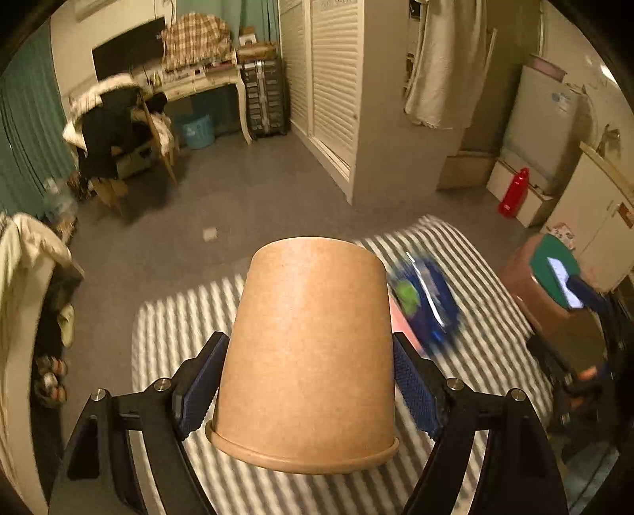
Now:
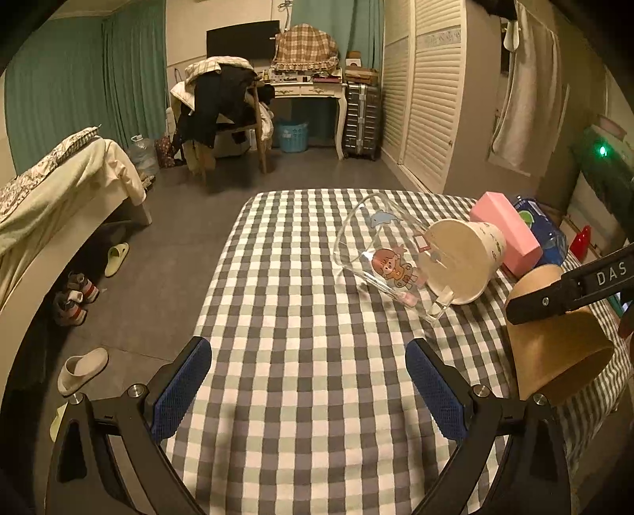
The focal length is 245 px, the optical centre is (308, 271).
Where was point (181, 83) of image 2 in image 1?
[70, 124]
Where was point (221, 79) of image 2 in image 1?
[104, 112]
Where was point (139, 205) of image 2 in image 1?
[68, 266]
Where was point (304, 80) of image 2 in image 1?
[197, 74]
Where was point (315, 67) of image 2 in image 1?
[207, 56]
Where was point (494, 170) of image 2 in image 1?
[410, 130]
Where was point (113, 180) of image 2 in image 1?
[37, 255]
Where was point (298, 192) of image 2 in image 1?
[173, 309]
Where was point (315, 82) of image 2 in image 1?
[208, 73]
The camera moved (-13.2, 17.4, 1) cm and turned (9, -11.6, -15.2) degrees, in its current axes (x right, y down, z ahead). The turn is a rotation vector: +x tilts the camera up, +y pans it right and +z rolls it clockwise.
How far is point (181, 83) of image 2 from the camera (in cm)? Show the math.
Match in image 1: (70, 124)
Lens distortion: too large to triangulate
Depth by eye: about 102.4 cm
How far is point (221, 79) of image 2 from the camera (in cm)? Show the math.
Match in image 1: (104, 112)
Lens distortion: too large to triangulate
Depth by eye: about 94.9 cm
